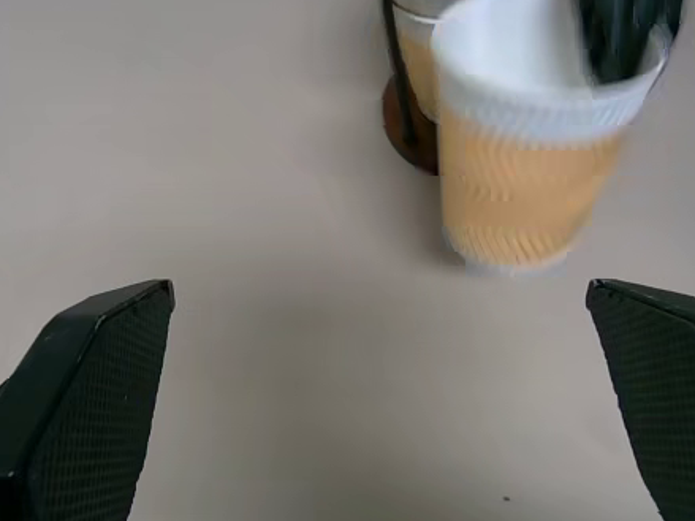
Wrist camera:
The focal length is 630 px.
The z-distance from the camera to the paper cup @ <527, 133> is 0.201 m.
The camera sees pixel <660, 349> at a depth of 0.085 m.
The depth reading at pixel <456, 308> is 0.312 m.
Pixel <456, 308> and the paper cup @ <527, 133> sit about 0.128 m from each other.
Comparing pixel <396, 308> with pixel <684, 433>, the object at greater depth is pixel <396, 308>.
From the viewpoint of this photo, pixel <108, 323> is 0.076 m away.
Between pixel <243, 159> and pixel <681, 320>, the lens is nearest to pixel <681, 320>.
